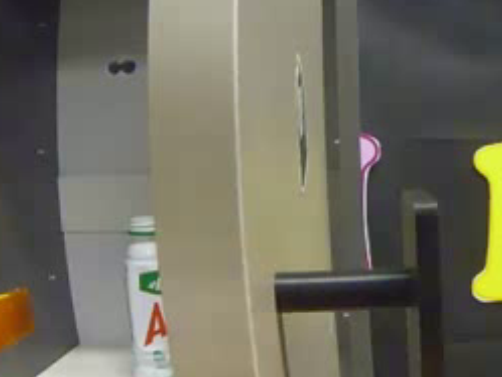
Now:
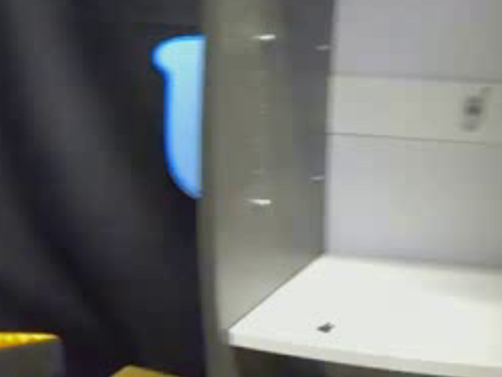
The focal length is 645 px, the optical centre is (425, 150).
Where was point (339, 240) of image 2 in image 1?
[86, 334]
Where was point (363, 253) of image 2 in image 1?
[104, 345]
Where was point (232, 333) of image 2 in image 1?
out of view
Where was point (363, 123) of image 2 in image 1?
[89, 221]
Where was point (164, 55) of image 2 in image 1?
out of view
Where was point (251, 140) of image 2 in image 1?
out of view
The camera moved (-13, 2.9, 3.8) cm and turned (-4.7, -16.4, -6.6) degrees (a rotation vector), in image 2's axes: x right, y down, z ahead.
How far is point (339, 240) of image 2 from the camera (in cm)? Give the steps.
Match in image 1: (86, 334)
Lens distortion: too large to triangulate
Estimated depth ≈ 73.5 cm
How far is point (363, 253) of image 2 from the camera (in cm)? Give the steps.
Match in image 1: (104, 345)
Lens distortion: too large to triangulate
Estimated depth ≈ 73.5 cm
